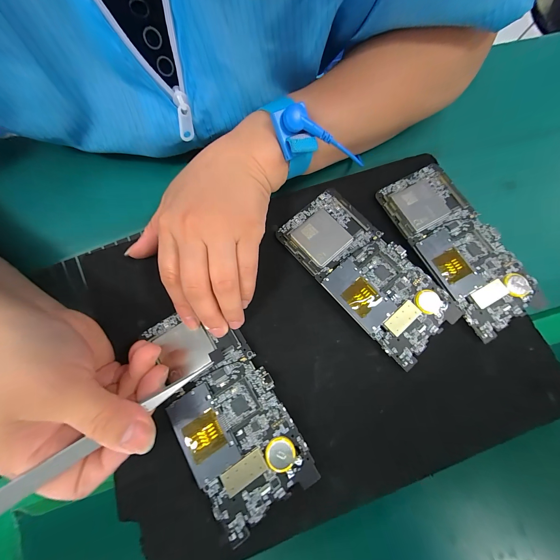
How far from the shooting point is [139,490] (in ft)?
0.543

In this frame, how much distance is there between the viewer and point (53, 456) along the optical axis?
0.129 metres

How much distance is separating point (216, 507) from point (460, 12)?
36.3 centimetres

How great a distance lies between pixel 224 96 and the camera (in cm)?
18.5

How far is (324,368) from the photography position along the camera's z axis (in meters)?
0.192

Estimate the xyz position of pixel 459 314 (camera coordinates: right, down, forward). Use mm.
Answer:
(146, 28, 196)

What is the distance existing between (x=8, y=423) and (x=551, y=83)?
130.4 centimetres

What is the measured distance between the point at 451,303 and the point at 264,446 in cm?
18.4

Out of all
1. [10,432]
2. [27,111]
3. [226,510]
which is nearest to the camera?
[10,432]

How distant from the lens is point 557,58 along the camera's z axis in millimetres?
724

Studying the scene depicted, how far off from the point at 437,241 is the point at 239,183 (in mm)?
174

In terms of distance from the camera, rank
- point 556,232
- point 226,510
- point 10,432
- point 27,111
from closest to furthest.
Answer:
1. point 10,432
2. point 226,510
3. point 27,111
4. point 556,232

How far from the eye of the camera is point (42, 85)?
16.6 cm

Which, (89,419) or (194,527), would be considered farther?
(194,527)

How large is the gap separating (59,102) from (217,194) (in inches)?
5.51

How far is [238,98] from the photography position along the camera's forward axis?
7.55 inches

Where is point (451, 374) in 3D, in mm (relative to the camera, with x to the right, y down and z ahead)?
(137, 75, 192)

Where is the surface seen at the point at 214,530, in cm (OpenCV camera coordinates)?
(-4.4, 16.6, 15.9)

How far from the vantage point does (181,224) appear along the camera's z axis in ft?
0.518

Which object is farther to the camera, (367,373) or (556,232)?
(556,232)

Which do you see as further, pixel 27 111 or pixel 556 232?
pixel 556 232

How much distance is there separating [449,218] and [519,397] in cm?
15.1

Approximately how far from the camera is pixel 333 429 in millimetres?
178
